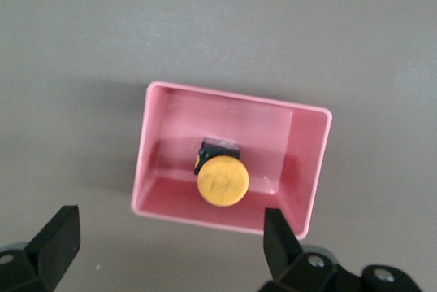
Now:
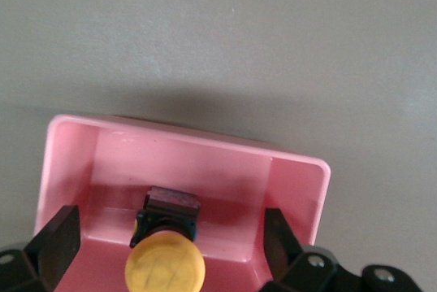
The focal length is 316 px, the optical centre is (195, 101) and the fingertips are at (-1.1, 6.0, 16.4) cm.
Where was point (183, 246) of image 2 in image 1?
[234, 163]
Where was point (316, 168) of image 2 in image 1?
[321, 115]
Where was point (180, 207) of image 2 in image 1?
[227, 148]
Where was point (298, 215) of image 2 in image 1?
[308, 156]
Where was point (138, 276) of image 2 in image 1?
[206, 182]
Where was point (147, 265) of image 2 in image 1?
[212, 175]
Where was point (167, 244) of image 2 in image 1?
[225, 161]
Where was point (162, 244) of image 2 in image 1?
[221, 161]
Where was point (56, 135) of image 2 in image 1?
[151, 95]
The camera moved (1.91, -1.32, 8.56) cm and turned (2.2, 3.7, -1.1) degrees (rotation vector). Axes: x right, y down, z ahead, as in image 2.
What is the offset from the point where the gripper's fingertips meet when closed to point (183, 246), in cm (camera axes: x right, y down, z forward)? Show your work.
Match in image 1: (234, 163)
Lens distortion: small
Without the rotation = (234, 163) rotated by (-2.2, -3.7, 1.1) degrees = (212, 176)
Parallax in y = 176 - 246 = -70 px
Pixels from centre = 176 - 101 = 75 px
Depth = (focal length * move down - pixels from centre * move ahead) / parallax = (316 * (-1.32) - 75 * 8.56) / (-70) = (-417.12 - 642) / (-70) = -1059.12 / (-70) = 15.1 cm
Right of the camera = (x - centre x) * depth / focal length = (183 - 195) * 15.1 / 316 = -0.6 cm
Down from the camera = (y - centre y) * depth / focal length = (246 - 101) * 15.1 / 316 = 6.9 cm
Offset = (right, down, depth) - fingertips = (-0.6, 6.9, 15.1) - (-1.1, 6.0, 16.4) = (0.5, 0.9, -1.3) cm
Between the fingers? yes
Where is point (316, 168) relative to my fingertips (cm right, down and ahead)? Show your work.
Match in image 1: (321, 115)
Lens distortion: small
Without the rotation = (321, 115) rotated by (-2.2, -3.7, 1.1) degrees = (298, 129)
Parallax in y = 129 - 168 = -39 px
Pixels from centre = 129 - 101 = 28 px
Depth = (focal length * move down - pixels from centre * move ahead) / parallax = (316 * (-1.32) - 28 * 8.56) / (-39) = (-417.12 - 239.68) / (-39) = -656.8 / (-39) = 16.8 cm
Right of the camera = (x - centre x) * depth / focal length = (316 - 195) * 16.8 / 316 = 6.4 cm
Down from the camera = (y - centre y) * depth / focal length = (168 - 101) * 16.8 / 316 = 3.6 cm
Offset = (right, down, depth) - fingertips = (6.4, 3.6, 16.8) - (-1.1, 6.0, 16.4) = (7.5, -2.4, 0.4) cm
Between the fingers? no
